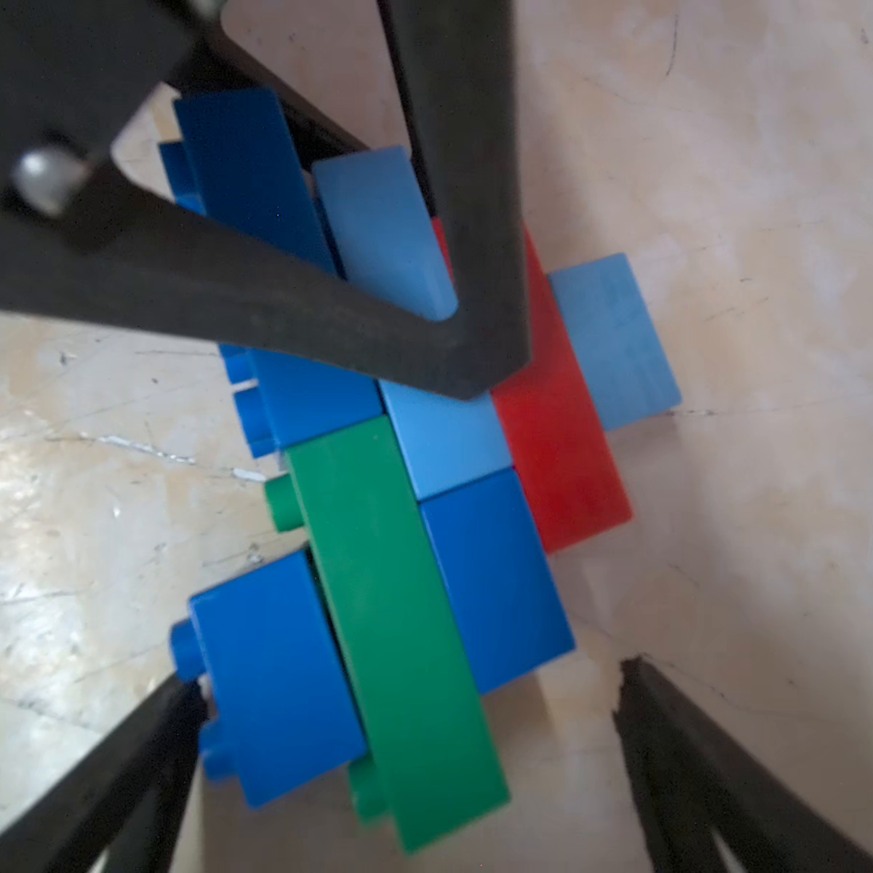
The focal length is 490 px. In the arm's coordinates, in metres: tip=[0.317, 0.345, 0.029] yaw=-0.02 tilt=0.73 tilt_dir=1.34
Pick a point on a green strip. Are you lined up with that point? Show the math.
Green strip: at (433, 777)
Going straight down, the gripper lands at: (409, 708)
Error right in the image ≈ 0.001 m
Error up in the image ≈ -0.006 m
Image right, in the arm's axes = (cos(yaw), sin(yaw)) = (cos(-0.02), sin(-0.02)) = (1.000, -0.020)
Image up, in the arm's axes = (-sin(yaw), cos(yaw)) = (0.020, 1.000)
Move = error right × image right + error up × image up = 0.001 × (1.000, -0.020) + (-0.006) × (0.020, 1.000) = (0.001, -0.006) m
Goal = tip + move = (0.317, 0.345) + (0.001, -0.006) = (0.318, 0.339) m
Length of the move = √(0.001² + (-0.006)²) = 0.006 m
Lined up (within 0.02 m)? 0.006 < 0.02, so yes
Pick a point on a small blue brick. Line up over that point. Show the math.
Small blue brick: at (253, 638)
Going straight down, the gripper lands at: (409, 708)
Error right in the image ≈ -0.028 m
Error up in the image ≈ 0.014 m
Image right, in the arm's axes = (cos(yaw), sin(yaw)) = (cos(-0.02), sin(-0.02)) = (1.000, -0.020)
Image up, in the arm's axes = (-sin(yaw), cos(yaw)) = (0.020, 1.000)
Move = error right × image right + error up × image up = -0.028 × (1.000, -0.020) + 0.014 × (0.020, 1.000) = (-0.028, 0.015) m
Goal = tip + move = (0.317, 0.345) + (-0.028, 0.015) = (0.289, 0.360) m
Length of the move = √((-0.028)² + 0.015²) = 0.032 m
Lined up before moving (within 0.02 m)? 0.032 ≥ 0.02, so no
